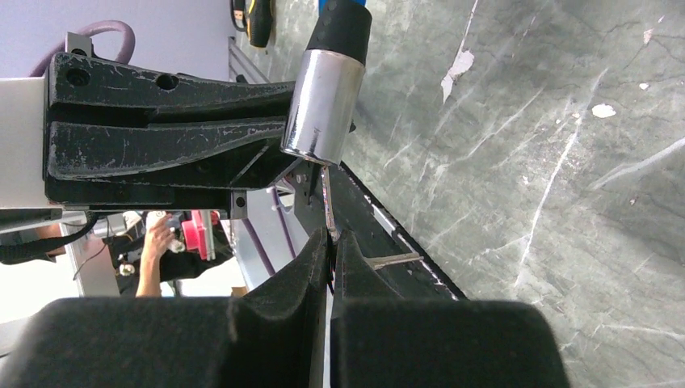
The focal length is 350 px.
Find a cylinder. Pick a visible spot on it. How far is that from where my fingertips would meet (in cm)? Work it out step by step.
Where the fingertips would meet: pixel (335, 236), depth ≈ 14.9 cm
Cylinder: pixel (331, 72), depth ≈ 12.6 cm
Forward = object depth - fingertip depth = 12.6 - 14.9 = -2.3 cm
Right of the fingertips ≈ 0.0 cm
Down from the fingertips ≈ -6.2 cm
Total distance = √(forward² + right² + down²) = √((-2.3)² + 0.0² + (-6.2)²) = 6.6 cm
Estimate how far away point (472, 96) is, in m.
0.196
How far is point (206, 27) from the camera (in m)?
0.604
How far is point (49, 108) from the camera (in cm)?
14.1
